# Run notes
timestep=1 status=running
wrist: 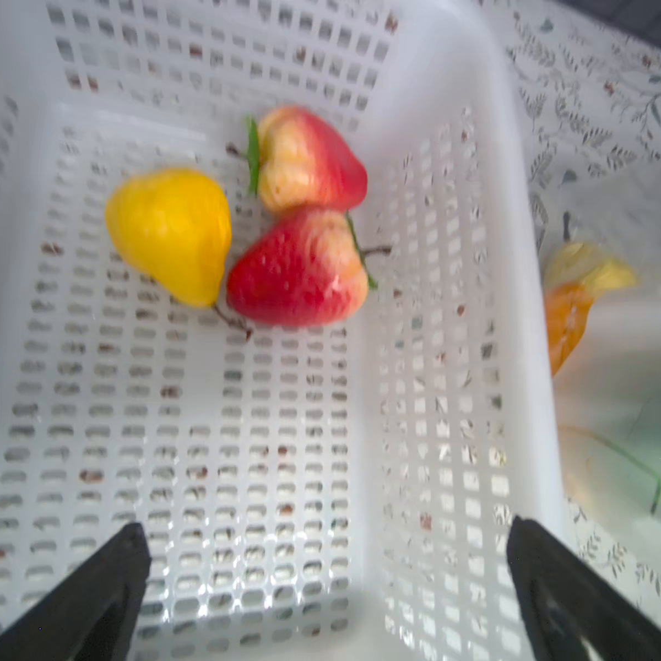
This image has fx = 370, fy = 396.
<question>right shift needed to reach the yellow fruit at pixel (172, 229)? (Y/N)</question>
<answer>N</answer>
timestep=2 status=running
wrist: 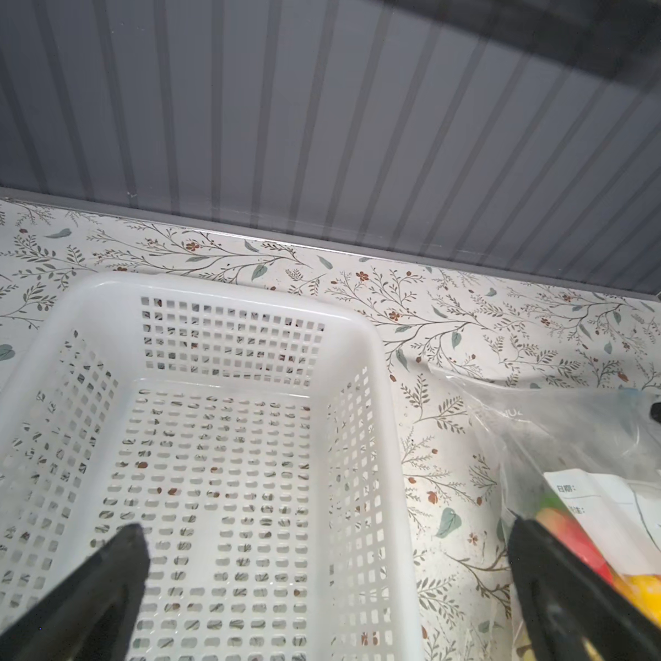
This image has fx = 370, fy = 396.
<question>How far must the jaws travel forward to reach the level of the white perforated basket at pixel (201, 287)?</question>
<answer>around 9.6 inches</answer>
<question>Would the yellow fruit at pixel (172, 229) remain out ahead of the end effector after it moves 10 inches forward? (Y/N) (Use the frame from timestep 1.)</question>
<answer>N</answer>
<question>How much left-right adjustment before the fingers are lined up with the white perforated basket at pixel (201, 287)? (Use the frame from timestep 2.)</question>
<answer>4.2 inches left</answer>
